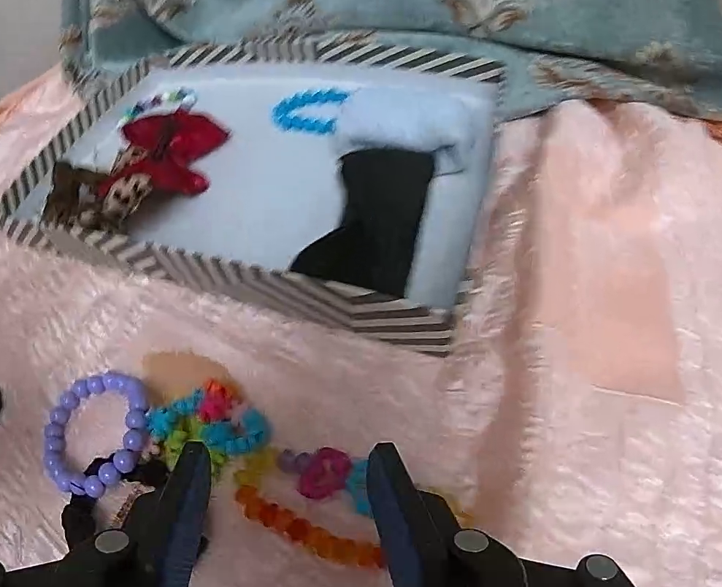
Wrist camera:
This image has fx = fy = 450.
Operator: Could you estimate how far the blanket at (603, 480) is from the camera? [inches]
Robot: Close to 5.9 in.
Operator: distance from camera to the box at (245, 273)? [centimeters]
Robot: Estimated at 19.0 cm.
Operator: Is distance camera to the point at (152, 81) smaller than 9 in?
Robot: no
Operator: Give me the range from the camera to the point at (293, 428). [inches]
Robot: Looks like 7.0 in.
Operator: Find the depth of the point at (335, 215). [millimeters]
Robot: Somewhere near 249 mm.
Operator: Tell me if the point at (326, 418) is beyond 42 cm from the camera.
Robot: no
